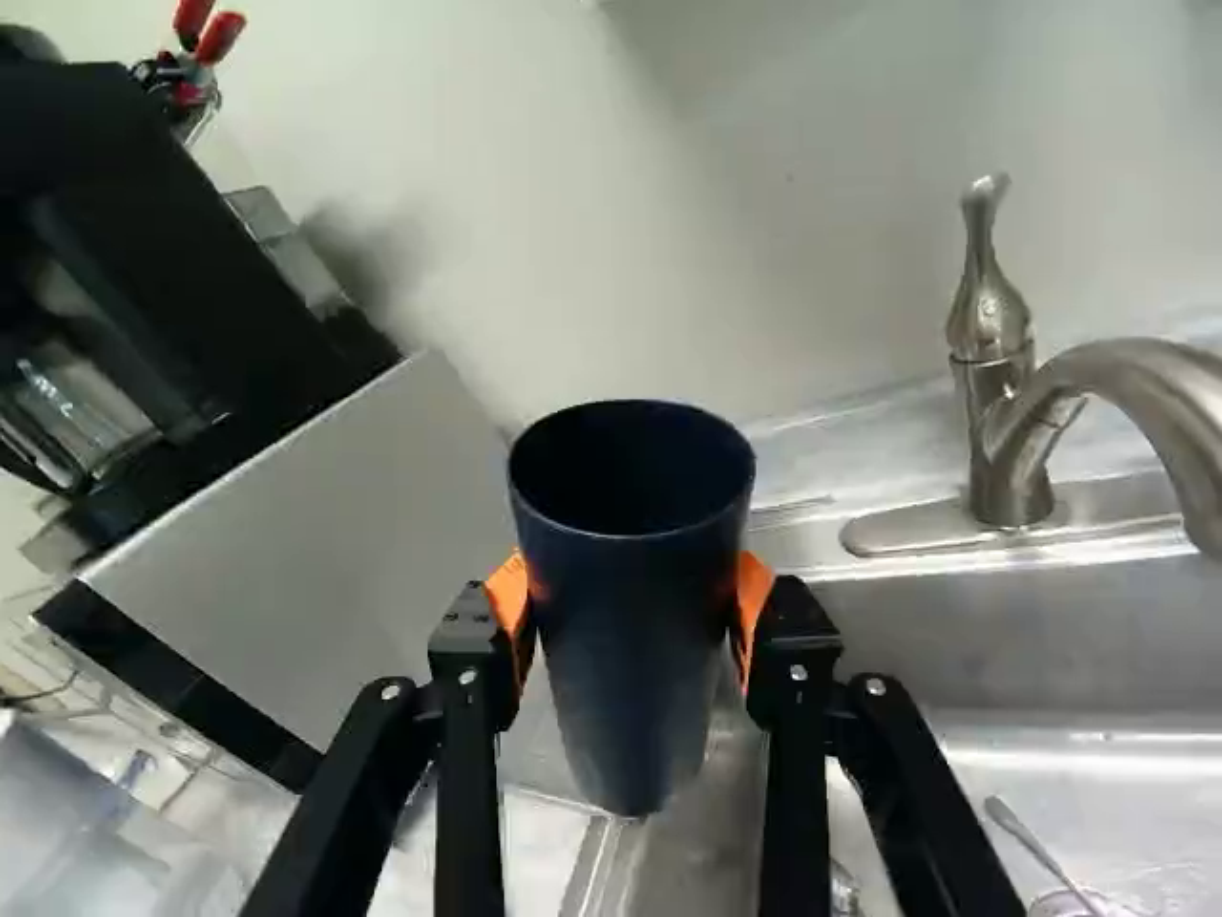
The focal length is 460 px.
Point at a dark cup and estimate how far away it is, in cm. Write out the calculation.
Location: (631, 491)
Edge pixels: (631, 402), (631, 814)
Span in pixels = 814 - 402 = 412 px
Actual span: about 16.7 cm
Depth = focal length * actual span / span in pixels = 460 * 16.7 / 412 = 18.6 cm
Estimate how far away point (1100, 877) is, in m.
0.330
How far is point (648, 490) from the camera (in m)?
0.198
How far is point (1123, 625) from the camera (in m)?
0.336
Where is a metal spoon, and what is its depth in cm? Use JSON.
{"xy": [995, 807], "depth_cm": 39.2}
